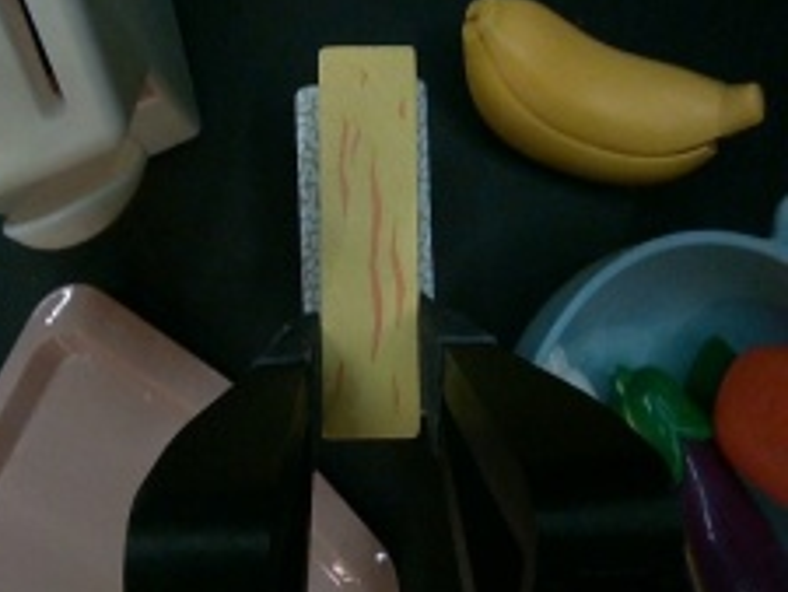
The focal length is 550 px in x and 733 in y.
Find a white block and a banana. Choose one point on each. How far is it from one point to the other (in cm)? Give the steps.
White block: at (15, 15), depth ≈ 8.2 cm
Banana: at (611, 85), depth ≈ 16.7 cm
Gap in the image plane ≈ 13.2 cm
Depth gap = 16.7 − 8.2 = 8.5 cm
Distance = √(gap in the image plane² + depth gap²) = √(13.2² + 8.5²) = 15.7 cm
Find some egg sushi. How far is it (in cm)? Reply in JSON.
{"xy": [365, 190], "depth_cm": 12.6}
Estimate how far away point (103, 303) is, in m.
0.18
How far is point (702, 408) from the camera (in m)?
0.18
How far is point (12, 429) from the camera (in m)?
0.18
